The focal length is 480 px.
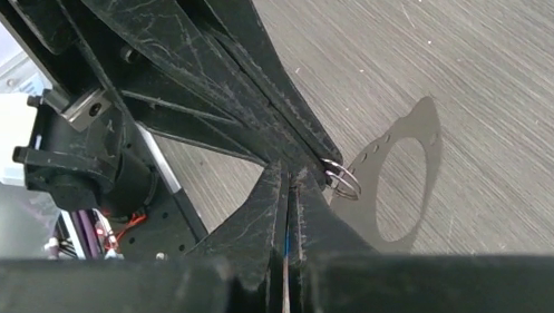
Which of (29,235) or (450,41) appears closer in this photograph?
(450,41)

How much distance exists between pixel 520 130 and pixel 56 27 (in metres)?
0.38

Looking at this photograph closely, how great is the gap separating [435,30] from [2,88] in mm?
563

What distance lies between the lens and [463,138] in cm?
42.2

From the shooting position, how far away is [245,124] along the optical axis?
15.7 centimetres

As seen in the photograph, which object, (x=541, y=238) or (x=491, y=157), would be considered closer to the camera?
(x=541, y=238)

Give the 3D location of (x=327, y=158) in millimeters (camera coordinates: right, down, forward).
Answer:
(18, 1, 169)

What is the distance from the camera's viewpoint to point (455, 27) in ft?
1.53

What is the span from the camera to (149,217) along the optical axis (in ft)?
1.60

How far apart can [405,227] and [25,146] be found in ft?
1.01

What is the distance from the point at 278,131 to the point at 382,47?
1.189 ft

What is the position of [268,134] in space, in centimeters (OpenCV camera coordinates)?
(-0.3, -0.7, 15.7)

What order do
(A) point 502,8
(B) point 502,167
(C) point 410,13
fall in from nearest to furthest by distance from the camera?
(B) point 502,167, (A) point 502,8, (C) point 410,13

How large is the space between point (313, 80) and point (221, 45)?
357 millimetres

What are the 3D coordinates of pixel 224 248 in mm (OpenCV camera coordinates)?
(-9, 16, 87)

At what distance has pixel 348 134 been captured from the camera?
0.46m

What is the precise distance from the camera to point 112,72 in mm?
162

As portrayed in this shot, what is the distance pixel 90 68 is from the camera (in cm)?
18.0

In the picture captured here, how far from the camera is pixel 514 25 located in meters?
0.45

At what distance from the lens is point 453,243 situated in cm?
39.2

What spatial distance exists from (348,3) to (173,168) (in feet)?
0.86

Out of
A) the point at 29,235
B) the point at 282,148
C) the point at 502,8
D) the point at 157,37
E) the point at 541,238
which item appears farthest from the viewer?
the point at 29,235

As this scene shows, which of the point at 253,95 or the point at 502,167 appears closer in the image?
the point at 253,95
